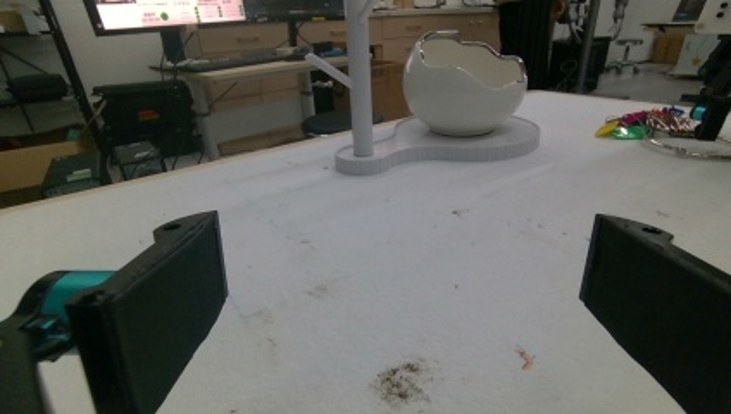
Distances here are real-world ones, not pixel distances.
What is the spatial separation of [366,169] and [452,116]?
0.367 feet

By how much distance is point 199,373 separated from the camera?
0.548ft

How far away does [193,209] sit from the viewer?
0.321m

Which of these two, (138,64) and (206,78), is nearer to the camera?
(206,78)

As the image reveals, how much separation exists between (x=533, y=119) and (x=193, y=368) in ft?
1.672

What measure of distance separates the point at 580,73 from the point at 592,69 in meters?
0.401

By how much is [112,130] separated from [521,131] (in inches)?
102.25

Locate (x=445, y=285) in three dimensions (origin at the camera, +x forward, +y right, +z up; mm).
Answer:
(213, 45, -45)

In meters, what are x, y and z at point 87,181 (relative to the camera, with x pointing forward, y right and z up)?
(1.294, -0.971, 0.087)

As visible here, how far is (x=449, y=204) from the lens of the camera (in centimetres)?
30.4

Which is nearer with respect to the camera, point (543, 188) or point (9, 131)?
point (543, 188)

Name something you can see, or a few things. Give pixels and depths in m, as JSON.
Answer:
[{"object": "small red fleck", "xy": [523, 356], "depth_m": 0.166}, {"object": "coloured keys", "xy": [643, 123], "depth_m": 0.440}]

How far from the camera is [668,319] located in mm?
69

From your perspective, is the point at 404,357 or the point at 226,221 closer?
the point at 404,357

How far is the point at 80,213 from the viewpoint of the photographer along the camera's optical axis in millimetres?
326

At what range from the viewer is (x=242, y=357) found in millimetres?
174

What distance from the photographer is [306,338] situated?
0.182 m

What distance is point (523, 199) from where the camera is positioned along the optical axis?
305 millimetres
